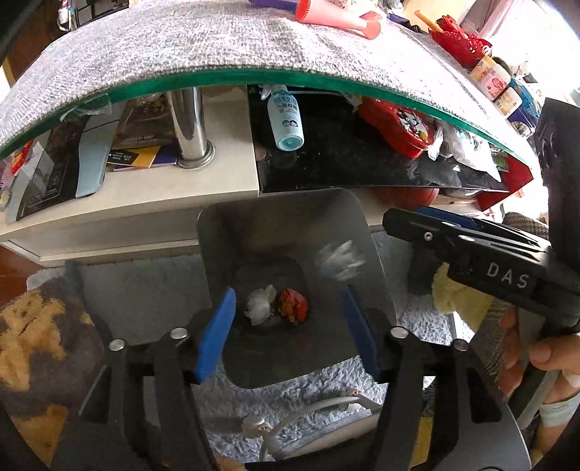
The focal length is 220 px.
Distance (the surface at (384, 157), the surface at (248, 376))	366 mm.
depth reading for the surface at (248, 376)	178 mm.
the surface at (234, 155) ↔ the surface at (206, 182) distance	52 mm.
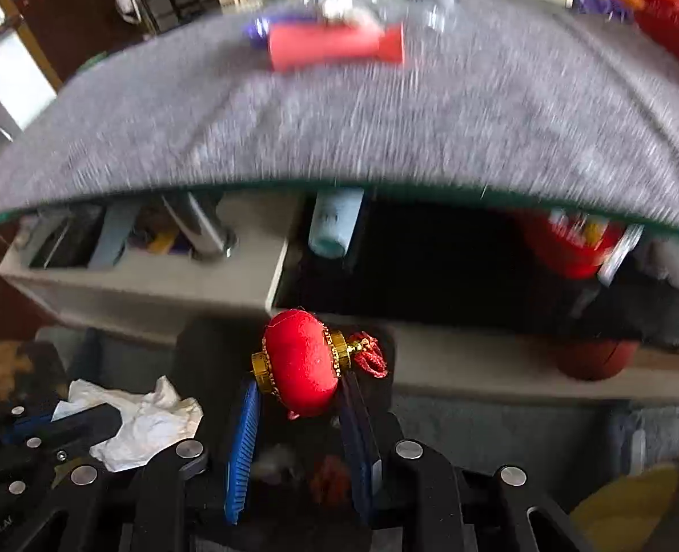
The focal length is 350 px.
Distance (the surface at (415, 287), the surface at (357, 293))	52 mm.
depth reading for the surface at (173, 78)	264 mm.
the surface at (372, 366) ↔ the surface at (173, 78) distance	306 mm.
